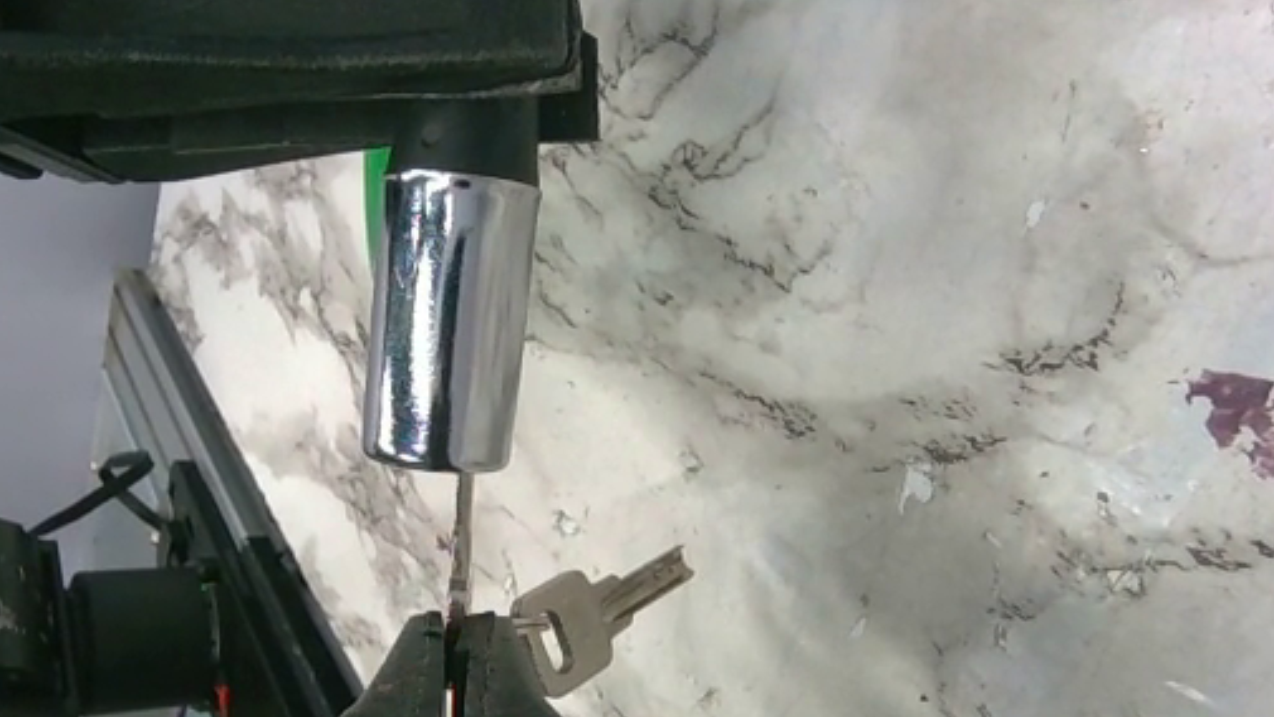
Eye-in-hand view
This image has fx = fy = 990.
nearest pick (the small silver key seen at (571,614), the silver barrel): the silver barrel
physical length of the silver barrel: 3.9 cm
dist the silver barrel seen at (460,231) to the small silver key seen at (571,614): 6.1 cm
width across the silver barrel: 2.0 cm
